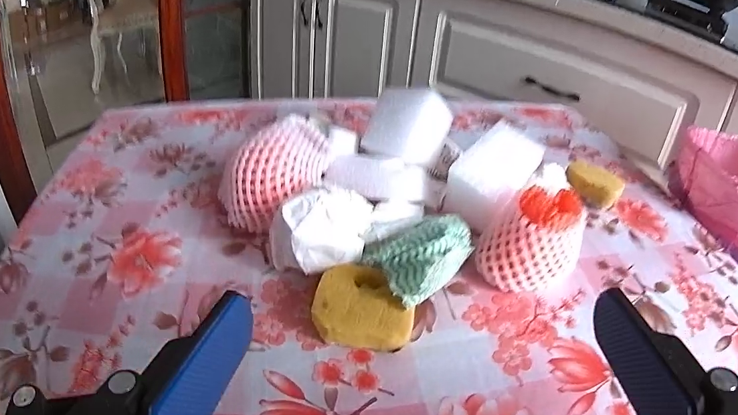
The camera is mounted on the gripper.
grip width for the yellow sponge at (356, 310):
0.067 m
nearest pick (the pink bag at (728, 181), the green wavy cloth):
the green wavy cloth
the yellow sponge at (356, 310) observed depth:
0.258 m
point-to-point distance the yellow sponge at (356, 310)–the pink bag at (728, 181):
0.463 m
